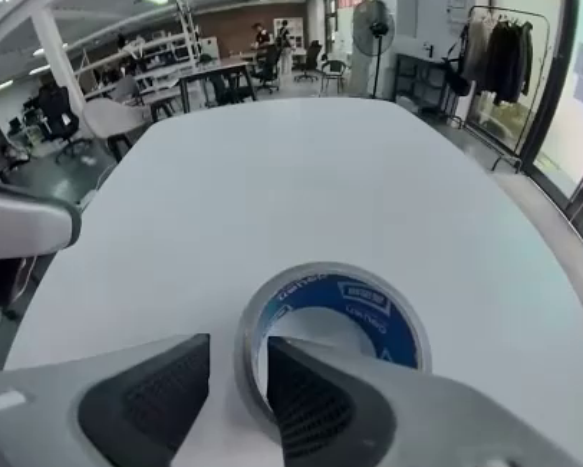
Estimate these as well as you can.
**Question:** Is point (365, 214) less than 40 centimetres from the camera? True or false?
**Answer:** true

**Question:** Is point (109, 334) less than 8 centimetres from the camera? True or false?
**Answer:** false

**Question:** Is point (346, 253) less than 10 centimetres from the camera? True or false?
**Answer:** false

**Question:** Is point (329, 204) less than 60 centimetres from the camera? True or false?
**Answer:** true

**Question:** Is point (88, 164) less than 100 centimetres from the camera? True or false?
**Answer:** false

